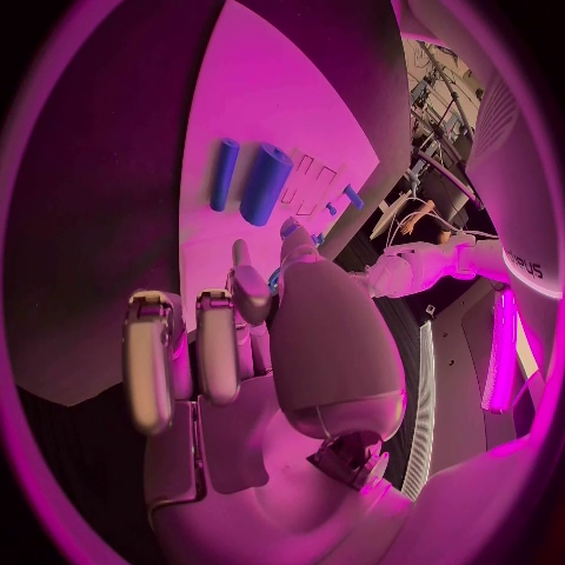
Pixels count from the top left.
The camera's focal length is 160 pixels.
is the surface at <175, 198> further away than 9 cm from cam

yep

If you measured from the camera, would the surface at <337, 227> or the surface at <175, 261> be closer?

the surface at <175, 261>

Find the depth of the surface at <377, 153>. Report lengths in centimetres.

roughly 26.2 cm

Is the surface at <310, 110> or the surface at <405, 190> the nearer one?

the surface at <310, 110>

